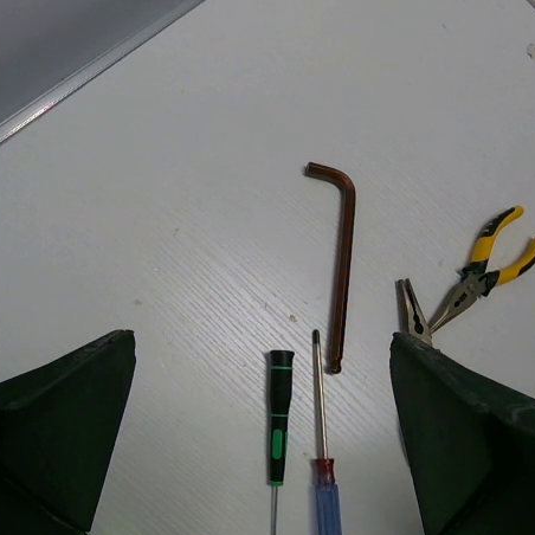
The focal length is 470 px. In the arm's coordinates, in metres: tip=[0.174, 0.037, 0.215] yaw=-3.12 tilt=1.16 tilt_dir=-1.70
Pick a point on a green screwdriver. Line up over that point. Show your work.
Green screwdriver: at (281, 360)
Where the gripper would land: (182, 379)
Offset right in the image ~ 0.071 m
Offset up in the image ~ 0.014 m
Image right, in the arm's axes = (cos(yaw), sin(yaw)) = (cos(-3.12), sin(-3.12)) = (-1.000, -0.022)
Image up, in the arm's axes = (-sin(yaw), cos(yaw)) = (0.022, -1.000)
Move = offset right * image right + offset up * image up = 0.071 * (-1.000, -0.022) + 0.014 * (0.022, -1.000) = (-0.071, -0.016) m
Goal = tip + move = (0.174, 0.037) + (-0.071, -0.016) = (0.103, 0.021) m
Length of the move = sqrt((-0.071)**2 + (-0.016)**2) = 0.073 m
Already lined up (within 0.02 m)? 0.073 >= 0.02, so no
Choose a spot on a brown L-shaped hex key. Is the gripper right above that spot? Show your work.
Brown L-shaped hex key: at (323, 172)
Where the gripper would land: (182, 379)
Offset right in the image ~ 0.111 m
Offset up in the image ~ 0.179 m
Image right, in the arm's axes = (cos(yaw), sin(yaw)) = (cos(-3.12), sin(-3.12)) = (-1.000, -0.022)
Image up, in the arm's axes = (-sin(yaw), cos(yaw)) = (0.022, -1.000)
Move = offset right * image right + offset up * image up = 0.111 * (-1.000, -0.022) + 0.179 * (0.022, -1.000) = (-0.107, -0.181) m
Goal = tip + move = (0.174, 0.037) + (-0.107, -0.181) = (0.067, -0.144) m
Length of the move = sqrt((-0.107)**2 + (-0.181)**2) = 0.210 m
Lined up (within 0.02 m)? 0.210 >= 0.02, so no
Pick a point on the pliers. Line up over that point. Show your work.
Pliers: at (476, 283)
Where the gripper would land: (182, 379)
Offset right in the image ~ 0.255 m
Offset up in the image ~ 0.089 m
Image right, in the arm's axes = (cos(yaw), sin(yaw)) = (cos(-3.12), sin(-3.12)) = (-1.000, -0.022)
Image up, in the arm's axes = (-sin(yaw), cos(yaw)) = (0.022, -1.000)
Move = offset right * image right + offset up * image up = 0.255 * (-1.000, -0.022) + 0.089 * (0.022, -1.000) = (-0.253, -0.095) m
Goal = tip + move = (0.174, 0.037) + (-0.253, -0.095) = (-0.079, -0.058) m
Length of the move = sqrt((-0.253)**2 + (-0.095)**2) = 0.270 m
Already lined up (within 0.02 m)? 0.270 >= 0.02, so no
